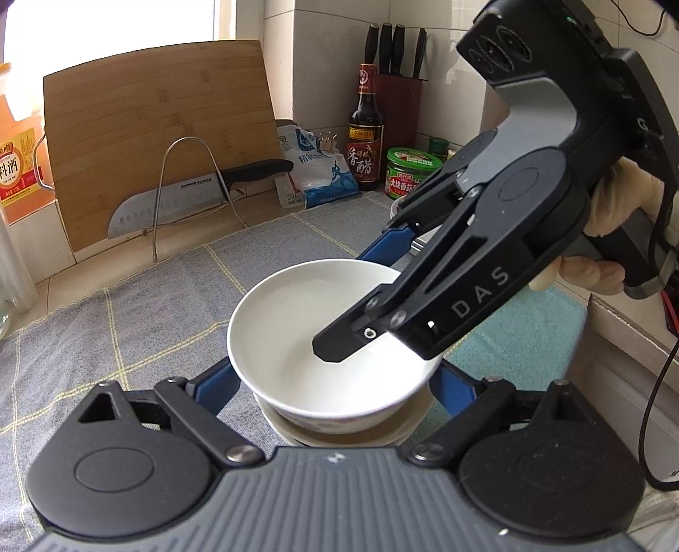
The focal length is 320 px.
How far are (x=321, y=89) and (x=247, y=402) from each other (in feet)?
1.863

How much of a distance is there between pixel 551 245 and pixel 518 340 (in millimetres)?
263

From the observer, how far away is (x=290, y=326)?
0.610 ft

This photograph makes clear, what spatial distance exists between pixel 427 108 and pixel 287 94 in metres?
0.295

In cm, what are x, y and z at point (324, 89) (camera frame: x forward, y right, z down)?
(54.1, -2.2, -38.6)

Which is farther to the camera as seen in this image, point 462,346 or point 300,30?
point 300,30

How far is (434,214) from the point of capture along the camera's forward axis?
179mm

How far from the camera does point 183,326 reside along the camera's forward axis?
11.52 inches

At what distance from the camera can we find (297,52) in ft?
1.505

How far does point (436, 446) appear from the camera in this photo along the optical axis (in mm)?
62

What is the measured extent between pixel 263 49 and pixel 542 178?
649mm

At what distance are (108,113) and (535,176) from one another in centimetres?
45.7

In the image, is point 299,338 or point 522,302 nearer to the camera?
point 299,338

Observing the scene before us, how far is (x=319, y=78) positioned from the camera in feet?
1.702

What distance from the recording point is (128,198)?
0.340 metres

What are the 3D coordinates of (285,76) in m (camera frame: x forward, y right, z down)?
(0.496, -0.094, -0.391)

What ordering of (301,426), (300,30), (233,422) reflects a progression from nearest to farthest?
(301,426), (233,422), (300,30)

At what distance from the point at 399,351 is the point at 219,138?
40.6cm

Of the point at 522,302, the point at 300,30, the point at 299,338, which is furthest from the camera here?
the point at 300,30

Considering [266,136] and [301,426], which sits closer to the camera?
[301,426]

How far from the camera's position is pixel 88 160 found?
28.7 cm

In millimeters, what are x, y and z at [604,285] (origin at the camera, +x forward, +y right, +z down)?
(116, 134, 0)

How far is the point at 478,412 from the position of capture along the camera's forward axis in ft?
0.244
